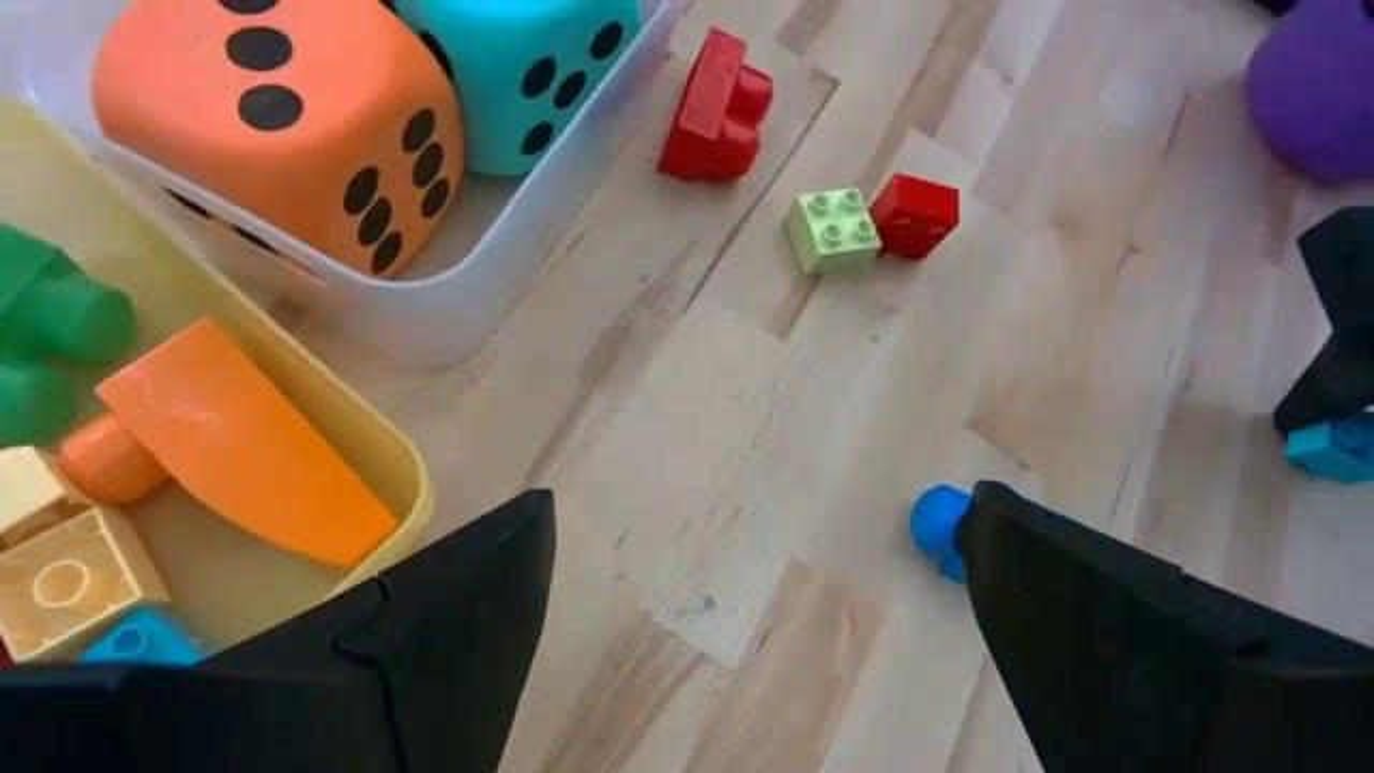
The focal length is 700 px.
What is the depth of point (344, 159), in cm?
20.6
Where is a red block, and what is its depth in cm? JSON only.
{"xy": [726, 95], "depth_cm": 30.7}
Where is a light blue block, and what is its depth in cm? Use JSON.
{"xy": [531, 52], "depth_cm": 23.8}
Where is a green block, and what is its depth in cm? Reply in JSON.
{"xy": [831, 232], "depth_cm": 30.6}
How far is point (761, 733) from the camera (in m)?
0.25
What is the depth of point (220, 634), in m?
0.22
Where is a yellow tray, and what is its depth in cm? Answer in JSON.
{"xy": [241, 582], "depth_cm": 22.9}
